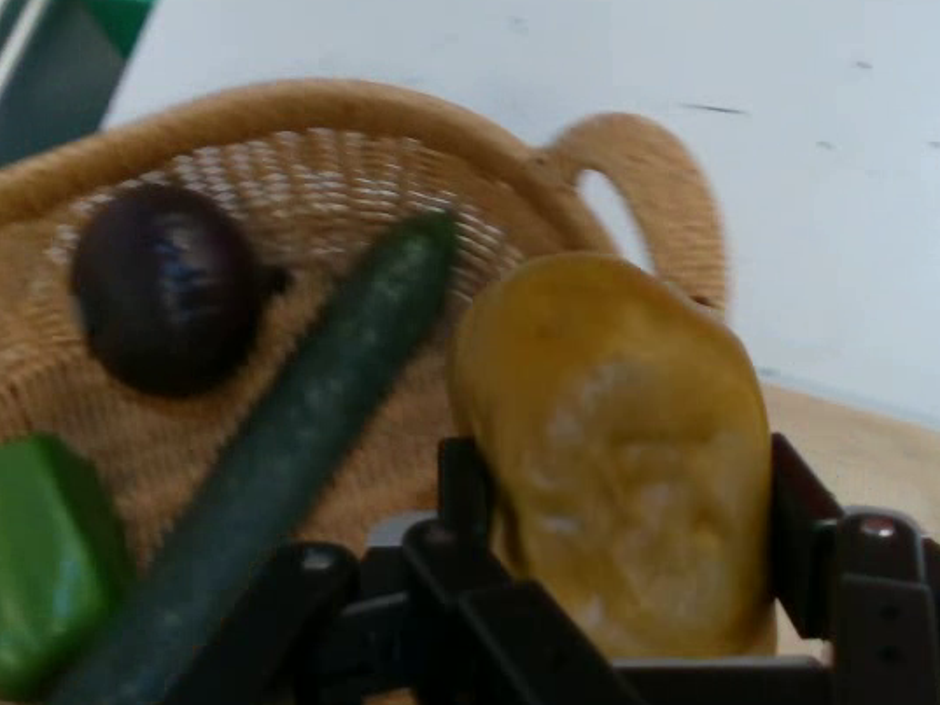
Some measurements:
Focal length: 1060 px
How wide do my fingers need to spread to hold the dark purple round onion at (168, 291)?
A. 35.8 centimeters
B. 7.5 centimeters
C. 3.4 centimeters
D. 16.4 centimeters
B

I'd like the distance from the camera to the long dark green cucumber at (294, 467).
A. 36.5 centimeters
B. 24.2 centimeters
A

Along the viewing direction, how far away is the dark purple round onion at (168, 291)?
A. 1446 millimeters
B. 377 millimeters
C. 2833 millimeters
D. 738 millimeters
B

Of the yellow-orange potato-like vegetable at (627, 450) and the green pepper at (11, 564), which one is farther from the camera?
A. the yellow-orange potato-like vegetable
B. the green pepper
B

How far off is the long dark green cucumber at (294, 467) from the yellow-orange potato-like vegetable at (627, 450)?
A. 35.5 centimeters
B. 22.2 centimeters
B

